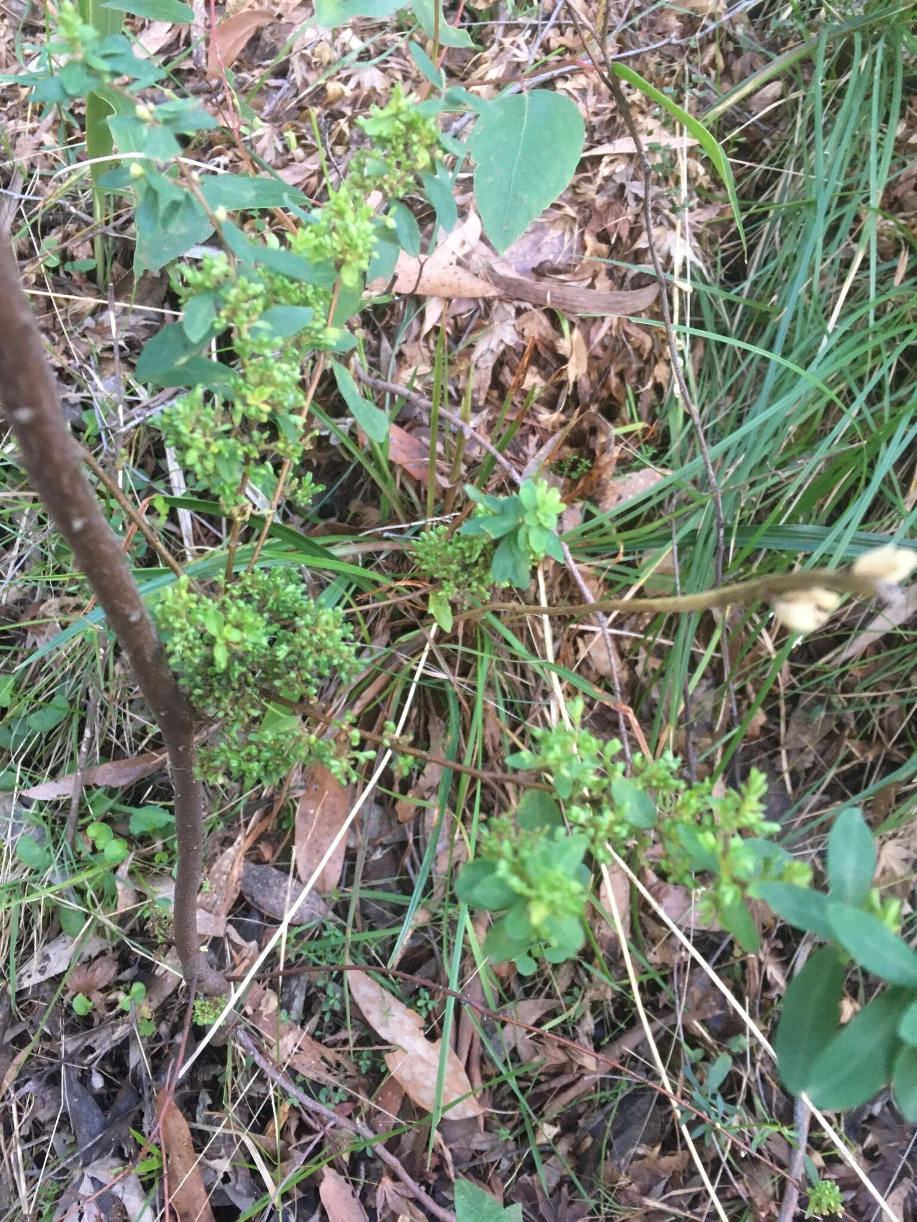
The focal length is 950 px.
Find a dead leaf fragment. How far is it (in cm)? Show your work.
Pixel: (414, 1050)
Endpoints: (350, 972), (467, 1118)
Size in the image = sqrt((467 - 350)^2 + (1118 - 972)^2) = 187 px
Physical size ≈ 10.9 cm
Depth = focal length * physical size / size in the image = 950 * 10.9 / 187 = 55.4 cm
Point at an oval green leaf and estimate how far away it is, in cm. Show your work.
Pixel: (523, 159)
Endpoints: (492, 241), (549, 90)
Size in the image = sqrt((549 - 492)^2 + (241 - 90)^2) = 161 px
Physical size ≈ 7.4 cm
Depth = focal length * physical size / size in the image = 950 * 7.4 / 161 = 43.7 cm
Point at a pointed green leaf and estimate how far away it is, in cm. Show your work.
Pixel: (696, 132)
Endpoints: (622, 64), (747, 252)
Size in the image = sqrt((747 - 622)^2 + (252 - 64)^2) = 226 px
Physical size ≈ 11.1 cm
Depth = focal length * physical size / size in the image = 950 * 11.1 / 226 = 46.7 cm
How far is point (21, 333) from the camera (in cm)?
24.9
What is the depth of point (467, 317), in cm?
60.2
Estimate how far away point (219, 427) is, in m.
0.320
